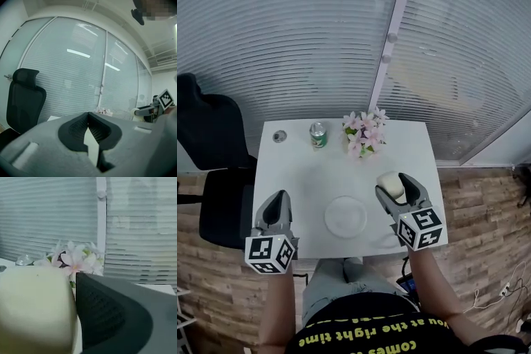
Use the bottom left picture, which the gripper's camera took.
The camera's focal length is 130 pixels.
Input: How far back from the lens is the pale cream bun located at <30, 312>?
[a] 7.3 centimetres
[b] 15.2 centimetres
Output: a
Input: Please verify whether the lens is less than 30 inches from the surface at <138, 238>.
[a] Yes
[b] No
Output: a
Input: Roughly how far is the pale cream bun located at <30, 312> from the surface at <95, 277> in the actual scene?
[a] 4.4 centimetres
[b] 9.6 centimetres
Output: a
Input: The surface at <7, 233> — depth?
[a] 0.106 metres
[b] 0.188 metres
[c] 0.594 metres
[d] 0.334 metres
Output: c
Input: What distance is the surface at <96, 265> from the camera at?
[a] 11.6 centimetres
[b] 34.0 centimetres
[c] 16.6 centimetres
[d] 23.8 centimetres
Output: b
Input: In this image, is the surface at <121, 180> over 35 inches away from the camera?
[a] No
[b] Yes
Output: a
